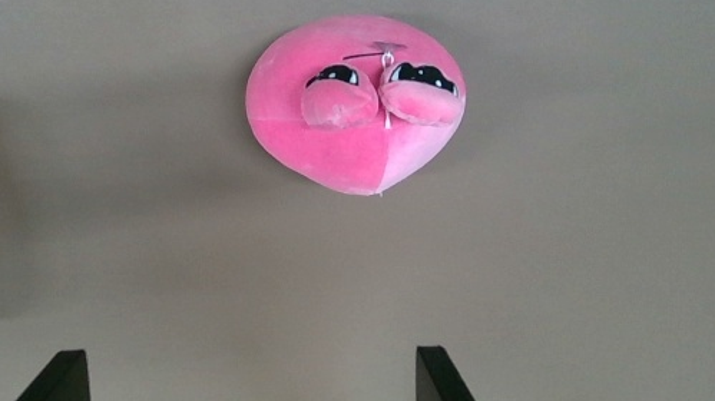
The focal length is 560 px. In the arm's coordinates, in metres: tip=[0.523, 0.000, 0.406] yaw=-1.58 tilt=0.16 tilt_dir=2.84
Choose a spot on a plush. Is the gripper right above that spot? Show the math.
Plush: at (354, 98)
Spot straight below the gripper: (289, 133)
Gap right in the picture ≈ 0.045 m
Gap up in the picture ≈ 0.041 m
Picture right, in the arm's axes = (cos(yaw), sin(yaw)) = (cos(-1.58), sin(-1.58)) = (-0.009, -1.000)
Picture up, in the arm's axes = (-sin(yaw), cos(yaw)) = (1.000, -0.009)
Move = gap right × picture right + gap up × picture up = 0.045 × (-0.009, -1.000) + 0.041 × (1.000, -0.009) = (0.041, -0.045) m
Target = tip + move = (0.523, 0.000) + (0.041, -0.045) = (0.564, -0.045) m
Distance to move = √(0.041² + (-0.045)²) = 0.061 m
Lined up (within 0.02 m)? 0.061 ≥ 0.02, so no
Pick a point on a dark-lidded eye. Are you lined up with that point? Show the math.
Dark-lidded eye: at (338, 72)
Spot straight below the gripper: (289, 133)
Gap right in the picture ≈ 0.035 m
Gap up in the picture ≈ 0.055 m
Picture right, in the arm's axes = (cos(yaw), sin(yaw)) = (cos(-1.58), sin(-1.58)) = (-0.009, -1.000)
Picture up, in the arm's axes = (-sin(yaw), cos(yaw)) = (1.000, -0.009)
Move = gap right × picture right + gap up × picture up = 0.035 × (-0.009, -1.000) + 0.055 × (1.000, -0.009) = (0.055, -0.035) m
Target = tip + move = (0.523, 0.000) + (0.055, -0.035) = (0.578, -0.035) m
Distance to move = √(0.055² + (-0.035)²) = 0.065 m
Lined up (within 0.02 m)? 0.065 ≥ 0.02, so no
